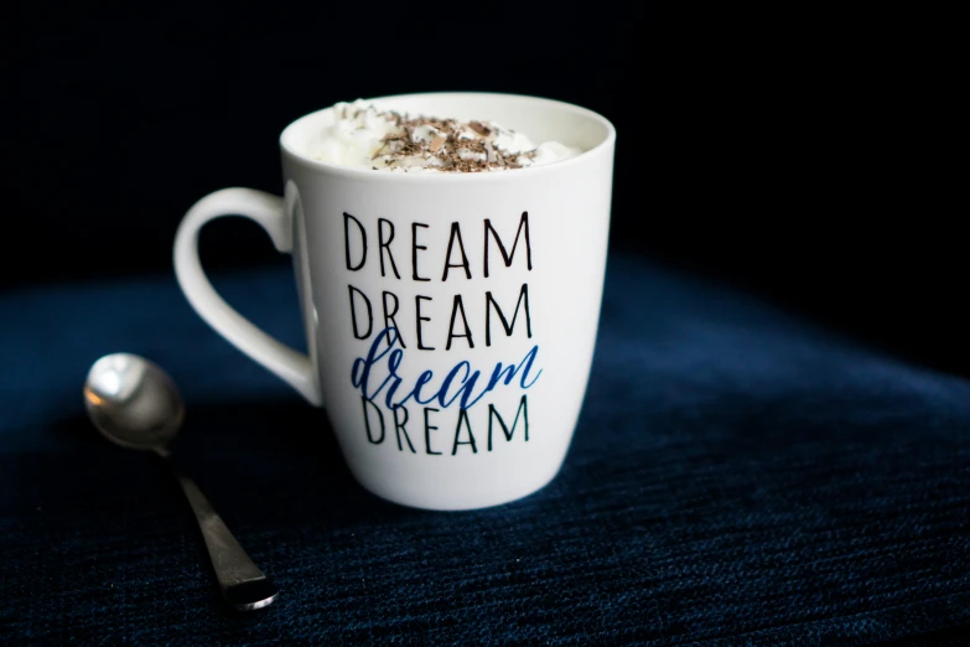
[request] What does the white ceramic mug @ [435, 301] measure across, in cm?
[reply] 9.4 cm
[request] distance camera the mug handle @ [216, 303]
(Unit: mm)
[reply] 398 mm
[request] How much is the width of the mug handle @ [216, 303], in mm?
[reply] 32 mm
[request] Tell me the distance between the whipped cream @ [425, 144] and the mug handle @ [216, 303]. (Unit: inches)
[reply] 3.0 in
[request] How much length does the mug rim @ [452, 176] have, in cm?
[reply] 7.9 cm
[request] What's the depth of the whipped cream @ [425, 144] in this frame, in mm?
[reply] 374 mm
